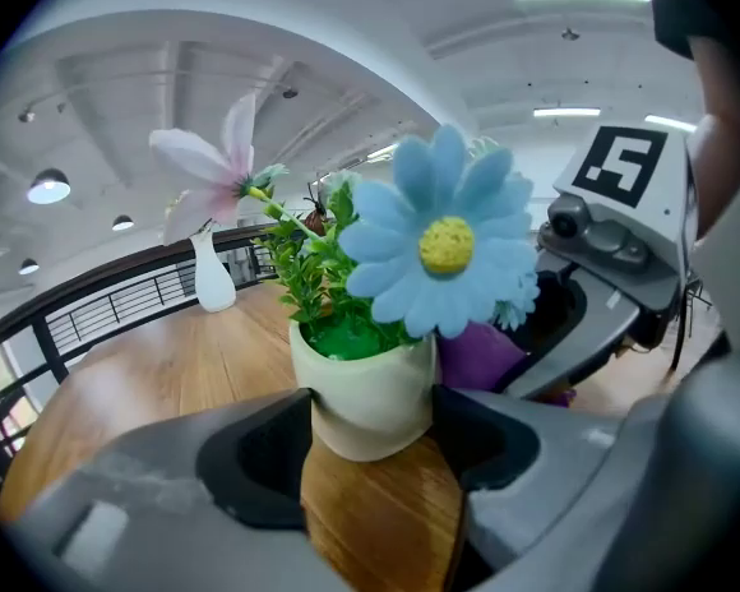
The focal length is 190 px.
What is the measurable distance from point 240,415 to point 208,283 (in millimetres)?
509

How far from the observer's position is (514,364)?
94 millimetres

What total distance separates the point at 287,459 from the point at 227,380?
19.1 cm

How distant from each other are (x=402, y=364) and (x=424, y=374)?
0.057 feet

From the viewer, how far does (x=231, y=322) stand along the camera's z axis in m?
0.348

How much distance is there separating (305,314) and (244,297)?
51.7 cm

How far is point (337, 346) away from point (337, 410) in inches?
1.32

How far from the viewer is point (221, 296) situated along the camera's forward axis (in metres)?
0.422

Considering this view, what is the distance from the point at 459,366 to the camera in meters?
0.103

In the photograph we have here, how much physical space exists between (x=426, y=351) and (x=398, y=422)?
0.043m

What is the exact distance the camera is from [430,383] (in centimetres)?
11.3

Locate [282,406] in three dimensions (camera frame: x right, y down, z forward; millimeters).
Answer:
(-32, 41, 62)

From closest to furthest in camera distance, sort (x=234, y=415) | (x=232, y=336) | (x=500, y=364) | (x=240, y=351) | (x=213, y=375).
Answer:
(x=234, y=415), (x=500, y=364), (x=213, y=375), (x=240, y=351), (x=232, y=336)

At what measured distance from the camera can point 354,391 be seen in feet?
0.297

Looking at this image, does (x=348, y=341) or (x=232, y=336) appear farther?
(x=232, y=336)

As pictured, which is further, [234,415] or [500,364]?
[500,364]

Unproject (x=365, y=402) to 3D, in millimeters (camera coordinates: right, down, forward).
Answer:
(-2, 52, 87)

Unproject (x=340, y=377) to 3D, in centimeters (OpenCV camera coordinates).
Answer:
(-1.6, 4.4, 10.0)

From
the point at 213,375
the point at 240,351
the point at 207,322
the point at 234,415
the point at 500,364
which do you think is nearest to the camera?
the point at 234,415

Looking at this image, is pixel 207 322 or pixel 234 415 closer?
pixel 234 415

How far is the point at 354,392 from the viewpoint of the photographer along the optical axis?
0.291 feet

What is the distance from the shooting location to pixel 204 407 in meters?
0.144

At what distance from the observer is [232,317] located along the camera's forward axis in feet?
1.235
